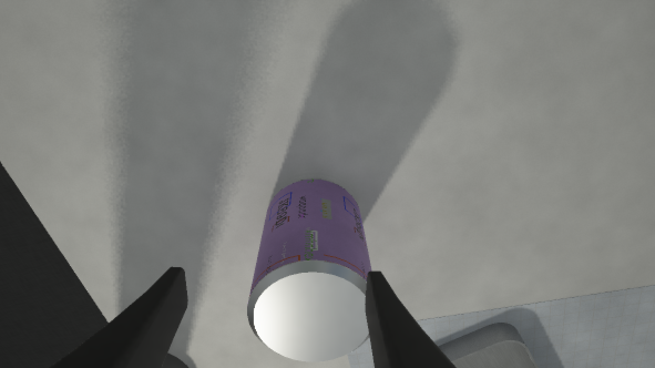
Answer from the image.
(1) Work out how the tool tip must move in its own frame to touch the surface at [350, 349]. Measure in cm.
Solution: 3.2 cm to the right; 10.2 cm down; 8.5 cm forward
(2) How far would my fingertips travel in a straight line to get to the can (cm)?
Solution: 9.4 cm
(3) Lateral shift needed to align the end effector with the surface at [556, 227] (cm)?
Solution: 20.3 cm to the right
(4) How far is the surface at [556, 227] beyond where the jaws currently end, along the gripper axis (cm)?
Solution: 19.3 cm
